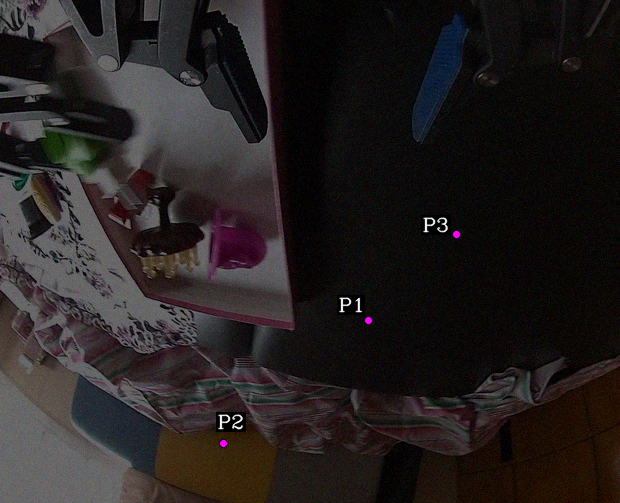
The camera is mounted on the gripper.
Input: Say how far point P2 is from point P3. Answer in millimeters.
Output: 941
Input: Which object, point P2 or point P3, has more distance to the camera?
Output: point P2
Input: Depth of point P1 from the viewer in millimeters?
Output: 326
